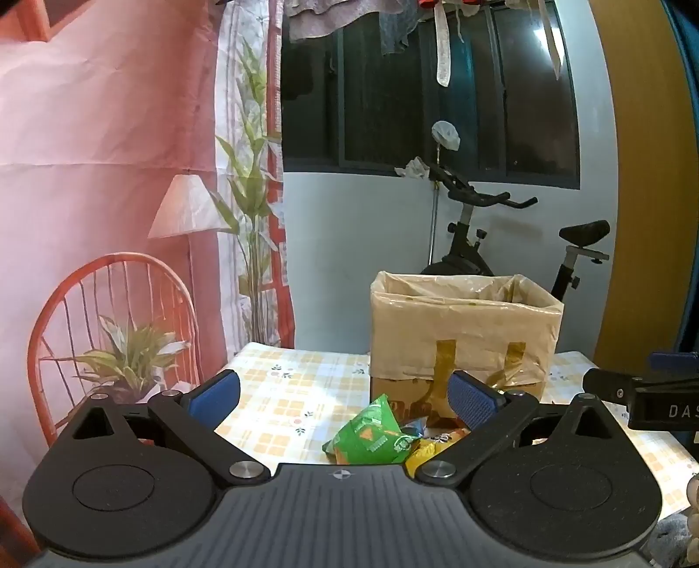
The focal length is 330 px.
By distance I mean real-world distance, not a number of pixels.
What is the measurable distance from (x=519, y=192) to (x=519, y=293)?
1191 mm

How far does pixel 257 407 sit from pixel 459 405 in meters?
0.513

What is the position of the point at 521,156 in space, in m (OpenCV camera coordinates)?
(1.010, -0.783, 1.513)

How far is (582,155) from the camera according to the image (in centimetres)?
113.1

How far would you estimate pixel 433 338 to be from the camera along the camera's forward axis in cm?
45.4

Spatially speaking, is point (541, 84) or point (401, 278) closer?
point (401, 278)

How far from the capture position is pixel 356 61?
1.557 m

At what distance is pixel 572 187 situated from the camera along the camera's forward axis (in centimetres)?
124.8

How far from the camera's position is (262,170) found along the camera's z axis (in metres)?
0.869

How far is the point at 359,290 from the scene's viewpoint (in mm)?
1690

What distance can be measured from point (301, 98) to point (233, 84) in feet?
3.002

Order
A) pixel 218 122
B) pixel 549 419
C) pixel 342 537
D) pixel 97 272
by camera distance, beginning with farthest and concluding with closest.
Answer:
pixel 218 122
pixel 97 272
pixel 549 419
pixel 342 537

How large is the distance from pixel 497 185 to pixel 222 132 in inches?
58.36

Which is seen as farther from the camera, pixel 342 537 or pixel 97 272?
pixel 97 272

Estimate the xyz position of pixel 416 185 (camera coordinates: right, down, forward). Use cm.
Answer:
(43.7, -65.1, 180.9)

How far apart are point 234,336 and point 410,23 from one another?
4.398 feet

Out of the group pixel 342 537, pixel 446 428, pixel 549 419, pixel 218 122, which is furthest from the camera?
pixel 218 122

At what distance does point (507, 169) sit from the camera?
5.267 ft

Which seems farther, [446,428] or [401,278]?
[401,278]

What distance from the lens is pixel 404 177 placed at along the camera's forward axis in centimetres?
177.9

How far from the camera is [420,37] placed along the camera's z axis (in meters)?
1.703

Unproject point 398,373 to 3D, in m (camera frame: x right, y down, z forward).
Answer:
(0.085, 0.118, 0.481)

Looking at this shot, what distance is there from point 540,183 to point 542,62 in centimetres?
75.3
